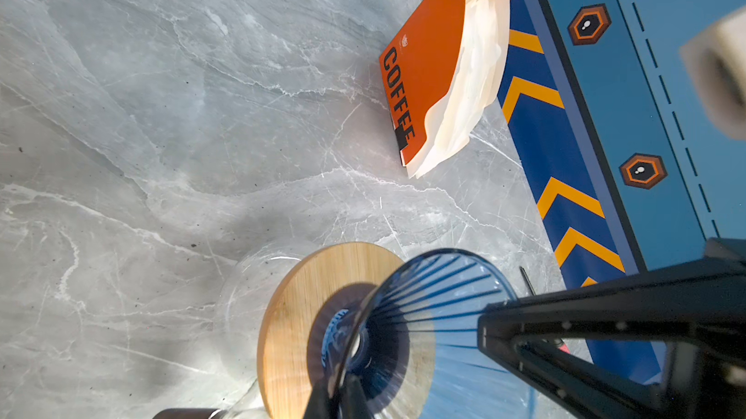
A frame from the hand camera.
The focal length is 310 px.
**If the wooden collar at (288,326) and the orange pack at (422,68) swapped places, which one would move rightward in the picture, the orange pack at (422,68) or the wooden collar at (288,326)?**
The wooden collar.

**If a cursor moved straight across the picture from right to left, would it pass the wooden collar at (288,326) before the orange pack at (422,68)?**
No.

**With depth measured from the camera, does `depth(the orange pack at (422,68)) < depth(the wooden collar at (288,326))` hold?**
No.

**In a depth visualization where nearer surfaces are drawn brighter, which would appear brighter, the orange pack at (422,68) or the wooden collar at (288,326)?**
The wooden collar.

